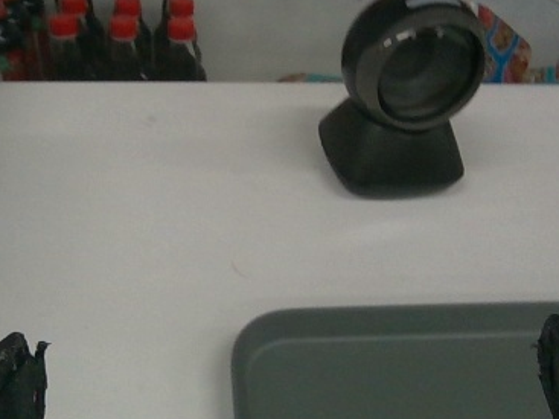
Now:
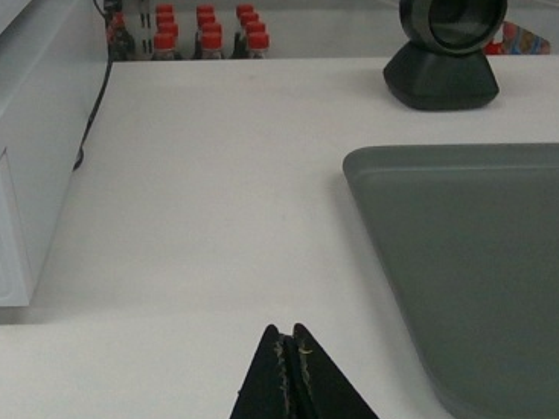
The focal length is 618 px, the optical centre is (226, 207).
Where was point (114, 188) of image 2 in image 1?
out of view
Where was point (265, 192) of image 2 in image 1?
[124, 381]
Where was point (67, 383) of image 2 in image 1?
out of view
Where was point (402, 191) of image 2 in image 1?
[315, 390]
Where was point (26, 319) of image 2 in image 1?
out of view
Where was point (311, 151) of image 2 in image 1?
[204, 283]
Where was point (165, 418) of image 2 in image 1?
out of view
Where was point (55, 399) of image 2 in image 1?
out of view
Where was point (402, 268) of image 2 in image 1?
out of view
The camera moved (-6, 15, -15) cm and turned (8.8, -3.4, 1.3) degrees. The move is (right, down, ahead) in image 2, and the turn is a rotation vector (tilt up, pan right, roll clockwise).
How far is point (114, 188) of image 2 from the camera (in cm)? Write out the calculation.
Same point in image 1: out of view, so can't triangulate
Depth by eye ≈ 45.9 cm
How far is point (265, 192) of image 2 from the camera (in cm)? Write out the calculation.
Same point in image 1: (124, 381)
Lens distortion: small
Corrected for the turn = (124, 381) rotated by (-8.8, 3.4, -1.3) degrees = (162, 489)
Disparity in y = 489 - 192 = 297 px
Pixels from centre = 489 - 207 = 282 px
Depth = (focal length * move down - pixels from centre * move ahead) / disparity = (618 * 15 - 282 * (-15)) / 297 = (9270 - (-4230)) / 297 = 13500 / 297 = 45.5 cm
